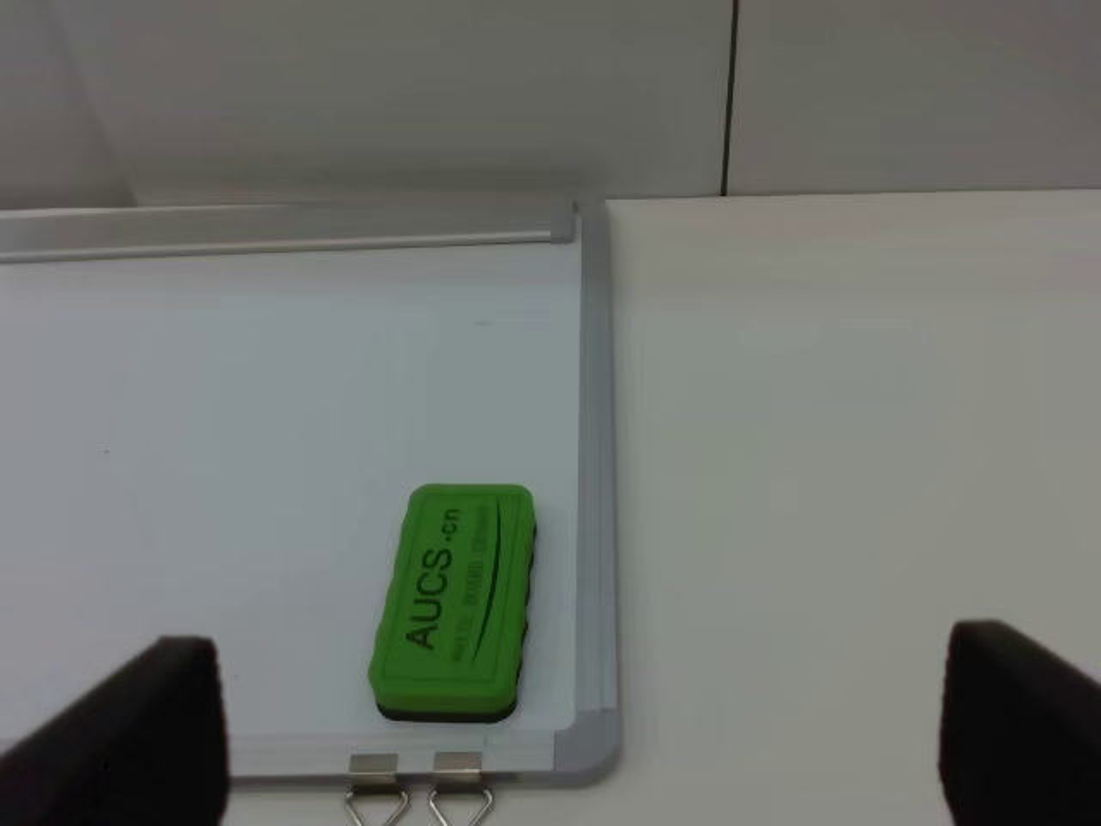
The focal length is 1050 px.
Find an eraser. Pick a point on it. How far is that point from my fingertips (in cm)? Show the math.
Where the fingertips would meet: at (576, 675), depth: about 12.0 cm
Eraser: at (456, 596), depth: about 42.4 cm
Forward = object depth - fingertip depth = 42.4 - 12.0 = 30.4 cm
Right of the fingertips: about -4.2 cm
Down from the fingertips: about 4.4 cm
Distance = sqrt(forward^2 + right^2 + down^2) = sqrt(30.4^2 + (-4.2)^2 + 4.4^2) = 31.0 cm
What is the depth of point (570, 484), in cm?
49.2
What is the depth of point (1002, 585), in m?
0.445
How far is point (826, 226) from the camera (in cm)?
62.3
